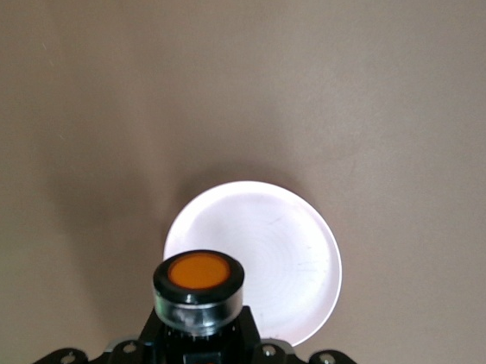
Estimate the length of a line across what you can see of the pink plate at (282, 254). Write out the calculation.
Actual size ~ 18.0 cm
Edges: (195, 198), (334, 308)
Size in the image = sqrt((334 - 195)**2 + (308 - 198)**2) = 177 px
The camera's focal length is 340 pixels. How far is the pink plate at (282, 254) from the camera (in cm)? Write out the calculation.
Distance from the camera = focal length * actual size / size in the image = 340 * 18.0 / 177 = 34.6 cm
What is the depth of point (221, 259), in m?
0.14
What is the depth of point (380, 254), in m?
0.34
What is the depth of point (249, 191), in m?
0.35
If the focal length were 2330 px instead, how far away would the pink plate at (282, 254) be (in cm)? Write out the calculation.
Distance from the camera = focal length * actual size / size in the image = 2330 * 18.0 / 177 = 236.9 cm
